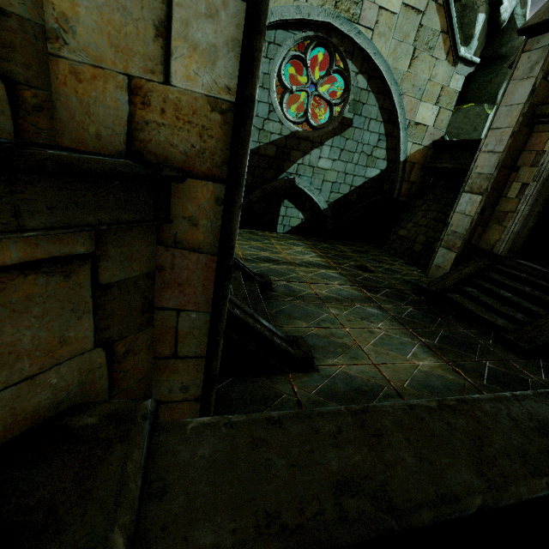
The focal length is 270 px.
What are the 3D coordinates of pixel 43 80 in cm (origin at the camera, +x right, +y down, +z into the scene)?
(-103, -87, 122)

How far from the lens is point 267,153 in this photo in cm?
968

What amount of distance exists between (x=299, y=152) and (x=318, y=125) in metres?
1.13

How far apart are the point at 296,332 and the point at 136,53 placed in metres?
3.90

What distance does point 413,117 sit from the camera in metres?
10.4

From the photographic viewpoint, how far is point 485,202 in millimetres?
7402

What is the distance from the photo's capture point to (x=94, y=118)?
52.7 inches

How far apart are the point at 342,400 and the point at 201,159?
10.0ft

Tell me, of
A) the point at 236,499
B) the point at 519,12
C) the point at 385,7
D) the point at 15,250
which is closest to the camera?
the point at 15,250

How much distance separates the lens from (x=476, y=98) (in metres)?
16.2

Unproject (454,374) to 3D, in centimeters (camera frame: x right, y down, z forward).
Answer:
(277, 154, 423)

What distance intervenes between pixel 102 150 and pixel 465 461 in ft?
9.10

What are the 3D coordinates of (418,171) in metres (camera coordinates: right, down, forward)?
(5.94, -4.24, 11.35)

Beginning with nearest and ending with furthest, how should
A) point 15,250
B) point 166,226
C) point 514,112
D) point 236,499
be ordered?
point 15,250 < point 236,499 < point 166,226 < point 514,112

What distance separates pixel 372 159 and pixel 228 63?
10.8 m

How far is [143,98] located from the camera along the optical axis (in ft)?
4.45

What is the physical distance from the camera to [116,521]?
3.62ft

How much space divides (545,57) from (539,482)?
29.5 feet

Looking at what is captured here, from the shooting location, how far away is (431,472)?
5.30ft

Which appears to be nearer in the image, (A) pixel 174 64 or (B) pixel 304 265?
(A) pixel 174 64

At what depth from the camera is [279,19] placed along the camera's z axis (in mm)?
8148

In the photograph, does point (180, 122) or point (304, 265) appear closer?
point (180, 122)
